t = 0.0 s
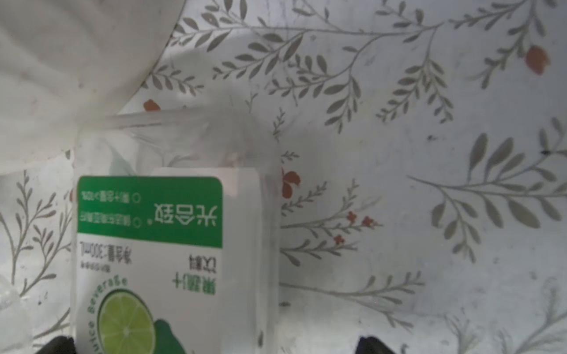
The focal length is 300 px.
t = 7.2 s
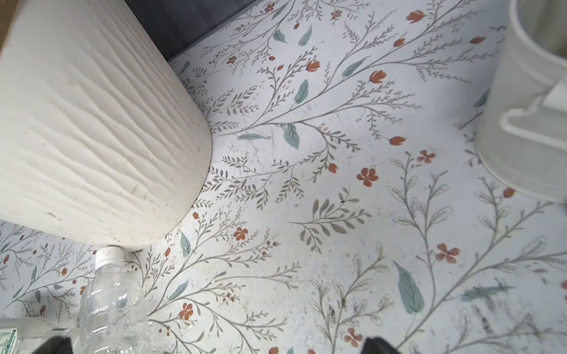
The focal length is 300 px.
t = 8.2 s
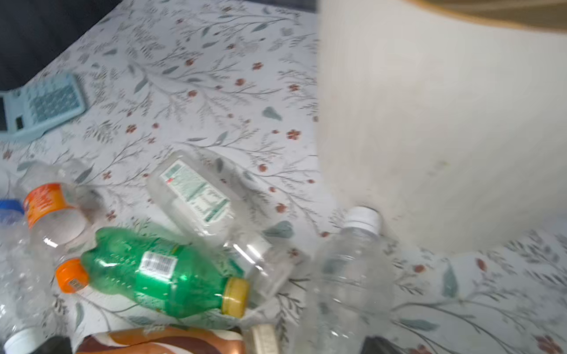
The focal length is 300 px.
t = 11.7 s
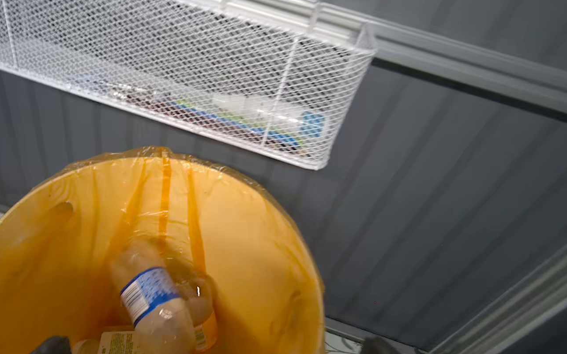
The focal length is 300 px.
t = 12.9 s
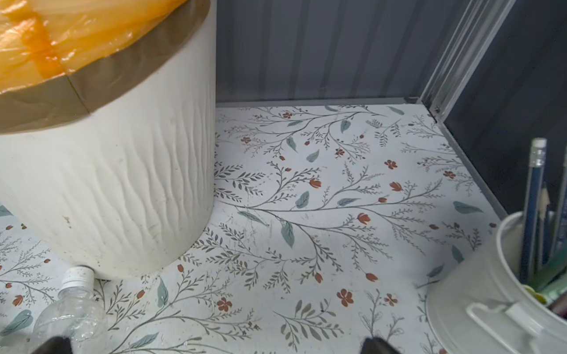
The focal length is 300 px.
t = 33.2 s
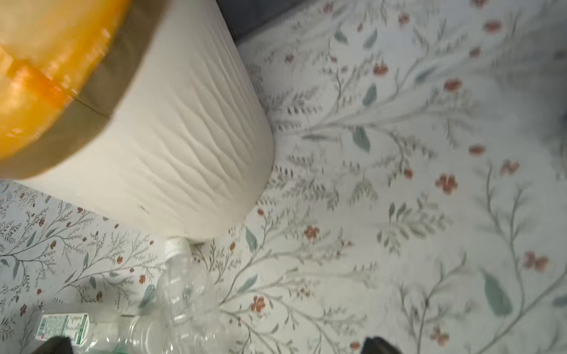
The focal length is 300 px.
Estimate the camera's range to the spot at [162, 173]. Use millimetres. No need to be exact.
223 mm

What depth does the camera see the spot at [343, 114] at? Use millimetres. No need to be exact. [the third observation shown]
242 mm

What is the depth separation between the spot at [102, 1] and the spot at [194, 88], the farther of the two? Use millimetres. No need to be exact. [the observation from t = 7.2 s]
221 mm

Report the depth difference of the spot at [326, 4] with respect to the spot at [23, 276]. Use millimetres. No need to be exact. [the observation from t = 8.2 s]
-36 mm

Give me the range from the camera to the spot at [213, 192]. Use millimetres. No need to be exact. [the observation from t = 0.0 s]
86 mm

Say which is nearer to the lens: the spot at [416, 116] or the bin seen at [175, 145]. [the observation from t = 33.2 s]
the bin seen at [175, 145]

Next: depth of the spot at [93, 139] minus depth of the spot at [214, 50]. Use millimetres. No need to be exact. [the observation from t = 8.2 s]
-97 mm

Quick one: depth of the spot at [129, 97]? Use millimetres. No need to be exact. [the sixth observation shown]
168 mm

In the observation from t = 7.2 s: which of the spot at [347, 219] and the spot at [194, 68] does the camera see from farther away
the spot at [194, 68]

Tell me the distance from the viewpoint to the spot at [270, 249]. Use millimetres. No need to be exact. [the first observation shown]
128 mm

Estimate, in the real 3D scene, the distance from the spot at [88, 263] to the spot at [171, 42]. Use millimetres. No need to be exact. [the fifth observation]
225 mm

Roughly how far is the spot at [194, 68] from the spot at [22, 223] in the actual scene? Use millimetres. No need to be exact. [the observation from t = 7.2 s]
315 mm

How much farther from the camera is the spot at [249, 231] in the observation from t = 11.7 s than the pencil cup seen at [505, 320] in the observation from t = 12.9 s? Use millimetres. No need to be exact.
83 mm

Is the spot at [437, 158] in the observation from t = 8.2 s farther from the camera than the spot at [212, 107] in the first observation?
yes

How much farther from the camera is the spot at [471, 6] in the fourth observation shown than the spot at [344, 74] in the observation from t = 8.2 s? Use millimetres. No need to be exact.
131 mm

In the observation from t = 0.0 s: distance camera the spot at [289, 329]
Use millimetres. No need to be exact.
128 mm

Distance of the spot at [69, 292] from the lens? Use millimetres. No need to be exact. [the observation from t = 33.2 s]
387 mm

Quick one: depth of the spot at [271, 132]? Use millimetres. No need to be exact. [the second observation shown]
343 mm

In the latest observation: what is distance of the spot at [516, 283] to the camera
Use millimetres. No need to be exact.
267 mm

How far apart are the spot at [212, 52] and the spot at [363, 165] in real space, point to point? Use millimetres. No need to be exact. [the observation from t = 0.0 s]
79 mm

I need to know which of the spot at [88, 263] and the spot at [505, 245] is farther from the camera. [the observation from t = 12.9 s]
the spot at [505, 245]

